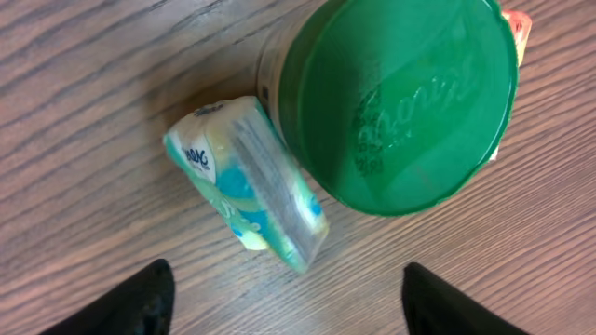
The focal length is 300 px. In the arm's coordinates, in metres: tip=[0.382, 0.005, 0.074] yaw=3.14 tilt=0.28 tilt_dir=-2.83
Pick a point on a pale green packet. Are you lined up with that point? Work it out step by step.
Pale green packet: at (224, 145)
Going straight down, the gripper lands at: (257, 181)
Gap right in the picture ≈ -0.018 m
Gap up in the picture ≈ 0.037 m
Picture right, in the arm's axes = (cos(yaw), sin(yaw)) = (cos(3.14), sin(3.14)) = (-1.000, 0.002)
Picture up, in the arm's axes = (-sin(yaw), cos(yaw)) = (-0.002, -1.000)
Move = gap right · picture right + gap up · picture up = -0.018 · (-1.000, 0.002) + 0.037 · (-0.002, -1.000) = (0.018, -0.037) m
Target = tip + move = (0.382, 0.005) + (0.018, -0.037) = (0.400, -0.032) m
Distance to move = √(0.018² + (-0.037)²) = 0.041 m
Lined up (within 0.02 m)? 0.041 ≥ 0.02, so no
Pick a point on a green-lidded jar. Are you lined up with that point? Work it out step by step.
Green-lidded jar: at (387, 73)
Going straight down, the gripper lands at: (257, 181)
Gap right in the picture ≈ 0.024 m
Gap up in the picture ≈ 0.062 m
Picture right, in the arm's axes = (cos(yaw), sin(yaw)) = (cos(3.14), sin(3.14)) = (-1.000, 0.002)
Picture up, in the arm's axes = (-sin(yaw), cos(yaw)) = (-0.002, -1.000)
Move = gap right · picture right + gap up · picture up = 0.024 · (-1.000, 0.002) + 0.062 · (-0.002, -1.000) = (-0.024, -0.062) m
Target = tip + move = (0.382, 0.005) + (-0.024, -0.062) = (0.358, -0.057) m
Distance to move = √((-0.024)² + (-0.062)²) = 0.066 m
Lined up (within 0.02 m)? 0.066 ≥ 0.02, so no
